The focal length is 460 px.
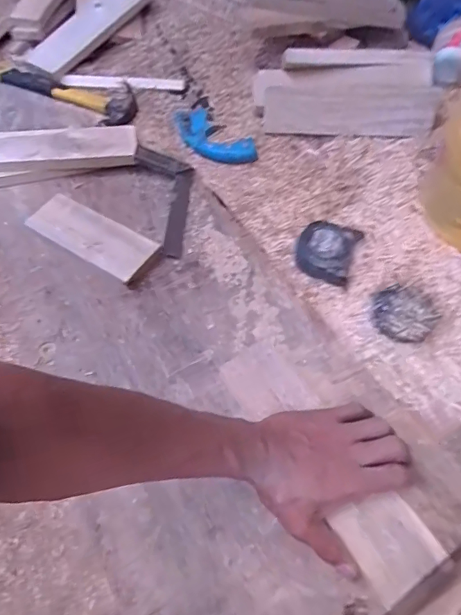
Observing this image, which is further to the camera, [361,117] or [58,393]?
[361,117]

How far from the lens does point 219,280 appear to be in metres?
0.625

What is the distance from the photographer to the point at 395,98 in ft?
2.378

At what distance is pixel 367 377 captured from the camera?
1.768ft

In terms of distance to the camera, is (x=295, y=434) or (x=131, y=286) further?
(x=131, y=286)

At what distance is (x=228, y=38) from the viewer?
902 mm

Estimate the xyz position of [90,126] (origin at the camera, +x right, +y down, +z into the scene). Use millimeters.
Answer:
(-235, -305, 766)

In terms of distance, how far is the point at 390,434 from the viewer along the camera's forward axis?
1.452ft

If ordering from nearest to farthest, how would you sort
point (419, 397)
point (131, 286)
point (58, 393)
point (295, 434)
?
1. point (58, 393)
2. point (295, 434)
3. point (419, 397)
4. point (131, 286)

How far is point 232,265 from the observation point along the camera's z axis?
63.8 cm

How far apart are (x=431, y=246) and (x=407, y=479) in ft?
1.101

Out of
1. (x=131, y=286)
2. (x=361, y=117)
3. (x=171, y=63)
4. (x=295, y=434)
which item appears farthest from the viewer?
(x=171, y=63)

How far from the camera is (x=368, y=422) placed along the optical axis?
453 millimetres

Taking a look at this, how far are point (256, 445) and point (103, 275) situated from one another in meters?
0.336

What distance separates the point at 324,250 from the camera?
0.626 m

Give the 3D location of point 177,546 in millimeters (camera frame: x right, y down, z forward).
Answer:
(-53, 240, 458)

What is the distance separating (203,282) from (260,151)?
0.933 feet

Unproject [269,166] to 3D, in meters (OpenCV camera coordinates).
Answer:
(0.065, -0.235, 0.761)

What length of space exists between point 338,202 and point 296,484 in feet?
1.447

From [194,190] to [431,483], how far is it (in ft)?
1.700

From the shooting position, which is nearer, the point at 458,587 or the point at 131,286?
the point at 458,587

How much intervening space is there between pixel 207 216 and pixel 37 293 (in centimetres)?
26.8

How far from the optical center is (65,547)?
1120mm
